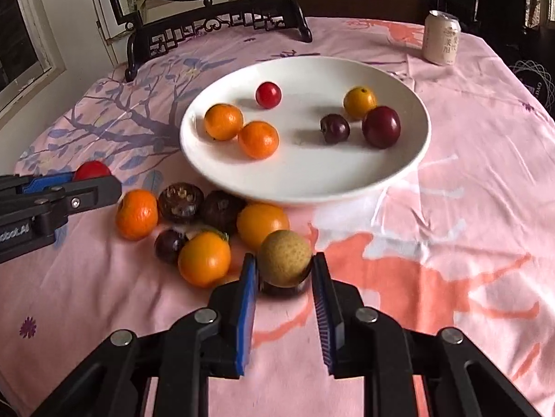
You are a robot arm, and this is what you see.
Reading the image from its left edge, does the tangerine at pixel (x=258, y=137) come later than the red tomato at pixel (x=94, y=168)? yes
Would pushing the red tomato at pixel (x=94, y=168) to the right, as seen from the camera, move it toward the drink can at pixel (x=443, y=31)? yes
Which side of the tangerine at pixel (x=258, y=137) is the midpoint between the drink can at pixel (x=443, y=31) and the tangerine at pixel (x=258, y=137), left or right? right
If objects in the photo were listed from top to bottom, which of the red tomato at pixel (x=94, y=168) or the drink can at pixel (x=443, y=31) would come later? the red tomato
